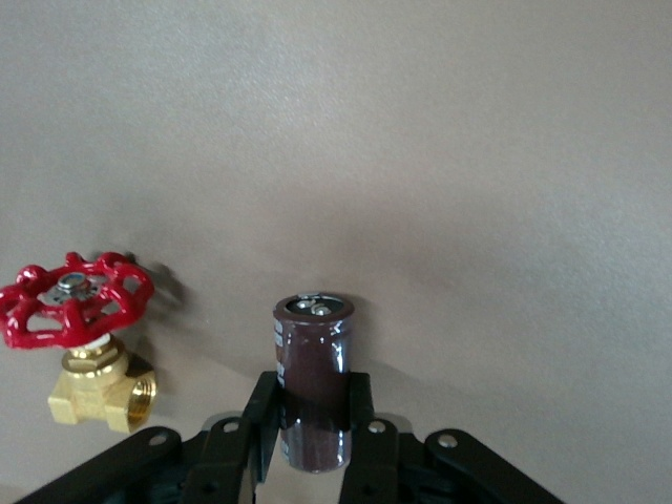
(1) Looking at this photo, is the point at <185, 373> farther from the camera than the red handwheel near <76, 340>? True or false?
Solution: True
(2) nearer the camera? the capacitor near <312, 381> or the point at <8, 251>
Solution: The capacitor near <312, 381> is closest.
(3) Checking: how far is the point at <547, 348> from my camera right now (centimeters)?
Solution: It's 16.5 cm away.
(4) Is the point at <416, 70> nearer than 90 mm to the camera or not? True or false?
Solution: False
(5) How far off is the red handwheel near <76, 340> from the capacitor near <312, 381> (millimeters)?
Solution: About 80 mm, straight-line.
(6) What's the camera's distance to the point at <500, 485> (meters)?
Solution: 0.092 m or so.
